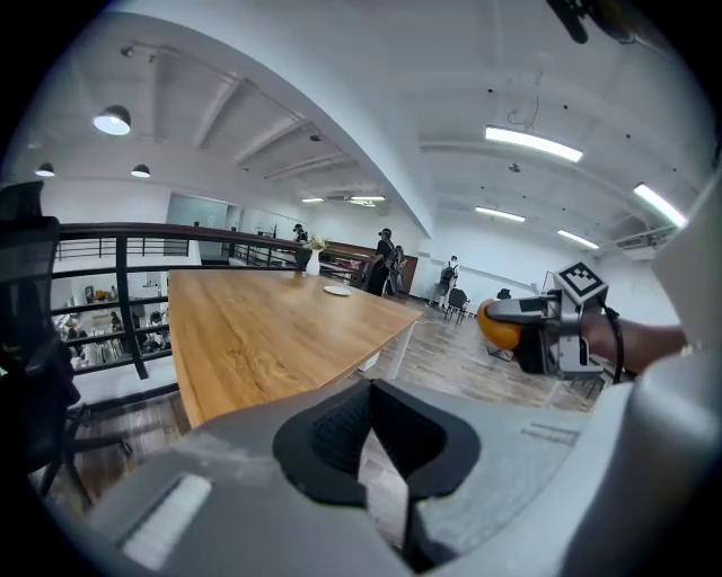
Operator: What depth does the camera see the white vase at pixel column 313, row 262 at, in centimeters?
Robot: 127.3
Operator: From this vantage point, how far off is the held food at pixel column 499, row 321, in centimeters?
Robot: 20.4
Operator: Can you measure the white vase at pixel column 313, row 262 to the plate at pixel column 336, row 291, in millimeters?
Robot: 468
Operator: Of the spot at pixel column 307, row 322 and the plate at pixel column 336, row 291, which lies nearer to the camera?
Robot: spot at pixel column 307, row 322
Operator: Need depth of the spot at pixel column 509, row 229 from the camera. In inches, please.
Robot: 159.7
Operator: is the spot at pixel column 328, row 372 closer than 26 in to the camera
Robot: yes
